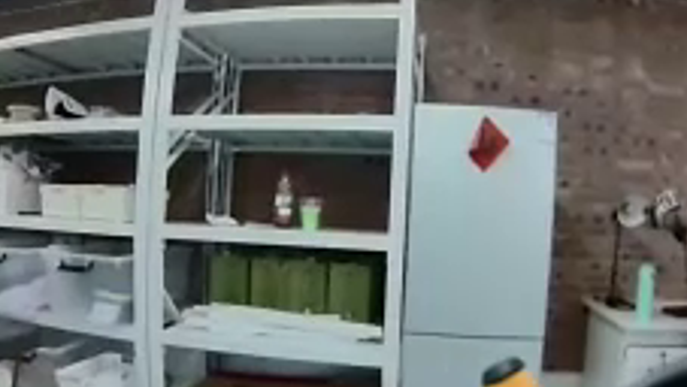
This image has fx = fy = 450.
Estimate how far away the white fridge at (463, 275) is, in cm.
167.1
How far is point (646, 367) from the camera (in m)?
1.66
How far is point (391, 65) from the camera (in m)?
2.21
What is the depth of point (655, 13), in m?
2.20
